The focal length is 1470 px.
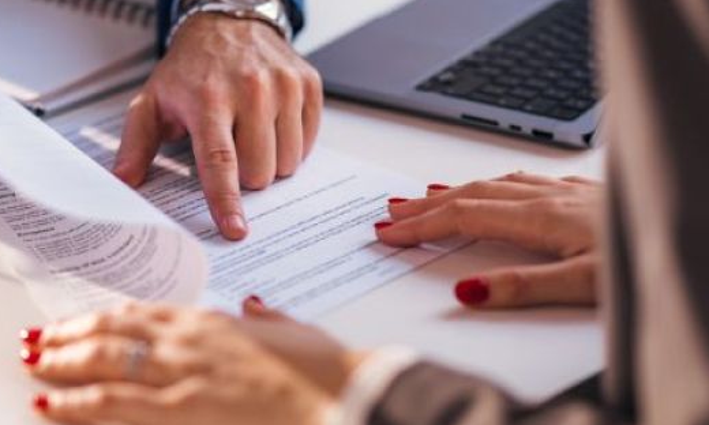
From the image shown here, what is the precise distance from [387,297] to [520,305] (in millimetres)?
87

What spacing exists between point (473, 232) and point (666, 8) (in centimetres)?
40

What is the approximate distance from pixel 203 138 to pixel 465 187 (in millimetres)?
210

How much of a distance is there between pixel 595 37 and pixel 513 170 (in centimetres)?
27

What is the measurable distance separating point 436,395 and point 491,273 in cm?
22

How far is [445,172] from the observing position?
1180mm

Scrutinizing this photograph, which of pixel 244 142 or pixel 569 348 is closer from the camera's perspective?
pixel 569 348

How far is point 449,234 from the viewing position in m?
1.06

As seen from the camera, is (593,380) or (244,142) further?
(244,142)

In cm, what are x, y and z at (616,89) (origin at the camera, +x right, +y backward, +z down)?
(12, -70, -6)

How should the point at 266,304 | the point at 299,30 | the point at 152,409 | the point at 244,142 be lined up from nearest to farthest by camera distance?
the point at 152,409 < the point at 266,304 < the point at 244,142 < the point at 299,30

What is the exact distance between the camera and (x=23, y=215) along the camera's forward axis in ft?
3.55

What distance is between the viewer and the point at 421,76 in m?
1.32

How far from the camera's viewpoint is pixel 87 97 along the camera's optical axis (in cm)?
131

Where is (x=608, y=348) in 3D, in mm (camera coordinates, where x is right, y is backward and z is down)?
(129, -764, 69)

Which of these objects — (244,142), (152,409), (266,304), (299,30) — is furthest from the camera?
(299,30)

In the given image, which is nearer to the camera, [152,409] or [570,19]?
[152,409]

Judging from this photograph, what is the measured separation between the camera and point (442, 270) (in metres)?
1.03

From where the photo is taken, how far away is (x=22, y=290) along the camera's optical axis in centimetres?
99

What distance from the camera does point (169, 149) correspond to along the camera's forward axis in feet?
4.00

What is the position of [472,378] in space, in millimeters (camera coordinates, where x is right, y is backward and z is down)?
(63, -792, 88)

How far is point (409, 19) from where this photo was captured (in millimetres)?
1457

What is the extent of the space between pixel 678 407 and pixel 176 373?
11.2 inches
